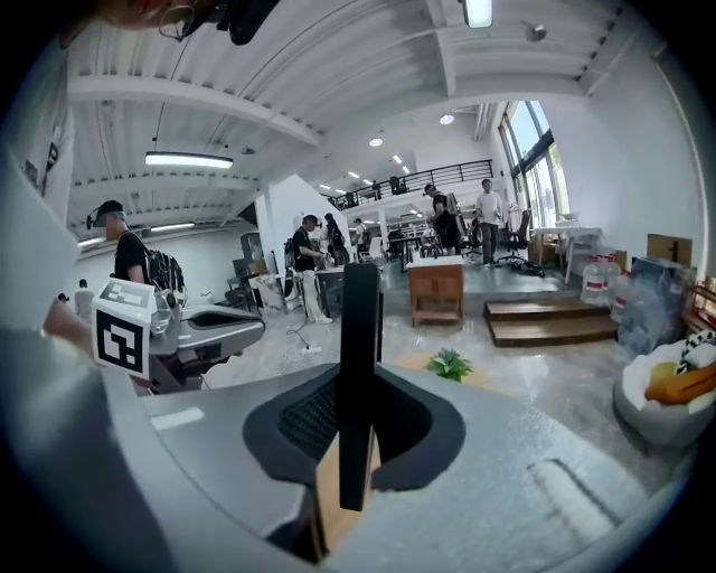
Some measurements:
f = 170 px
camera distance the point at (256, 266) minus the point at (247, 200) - 2.0 feet
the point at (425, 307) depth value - 6.8 feet
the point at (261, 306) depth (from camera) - 10.5 feet
